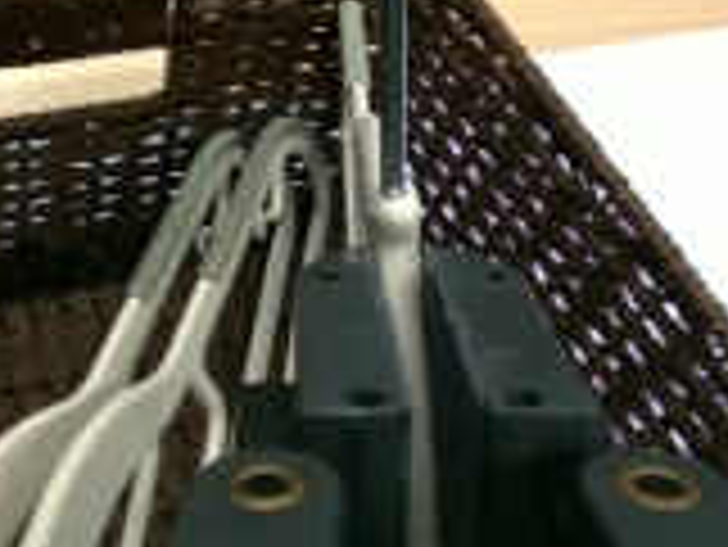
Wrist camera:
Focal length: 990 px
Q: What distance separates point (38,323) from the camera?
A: 0.32 m.
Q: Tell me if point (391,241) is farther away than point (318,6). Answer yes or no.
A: No.
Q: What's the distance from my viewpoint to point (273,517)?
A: 0.07 m.
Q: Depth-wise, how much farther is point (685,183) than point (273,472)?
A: 0.39 m.
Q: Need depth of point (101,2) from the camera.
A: 0.26 m.
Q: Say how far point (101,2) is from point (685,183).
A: 0.30 m.
